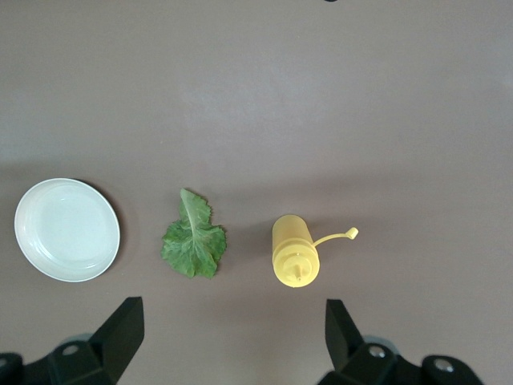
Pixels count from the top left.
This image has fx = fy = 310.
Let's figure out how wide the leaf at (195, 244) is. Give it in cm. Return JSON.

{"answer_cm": 11.3}

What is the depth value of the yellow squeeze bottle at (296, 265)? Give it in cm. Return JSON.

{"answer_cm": 40.2}

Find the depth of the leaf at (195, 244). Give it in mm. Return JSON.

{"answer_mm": 569}

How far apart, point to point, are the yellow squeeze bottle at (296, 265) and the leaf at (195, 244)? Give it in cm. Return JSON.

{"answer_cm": 23.5}

